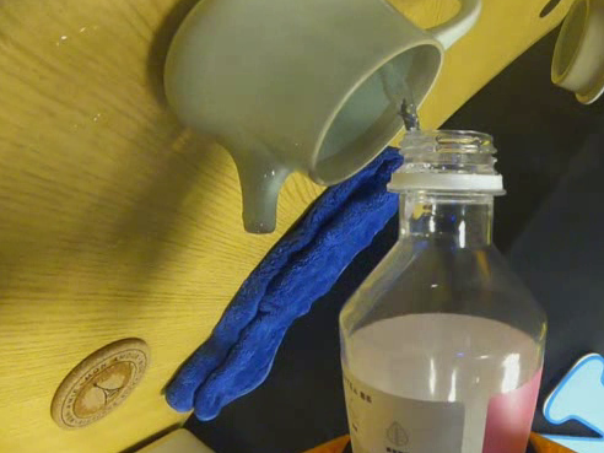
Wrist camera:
Need the farther of the open teapot at (297,77) and point (139,383) from the camera.
[a] point (139,383)
[b] the open teapot at (297,77)
[a] point (139,383)
If I'm looking through this camera, how far away is the blue cloth at (286,280)?
[a] 16.9 centimeters
[b] 34.9 centimeters
[c] 8.2 centimeters
[d] 72.1 centimeters
[b] 34.9 centimeters
Say whether point (263,36) is located less than 5 centimeters from the camera that shot this.
[a] No
[b] Yes
[a] No
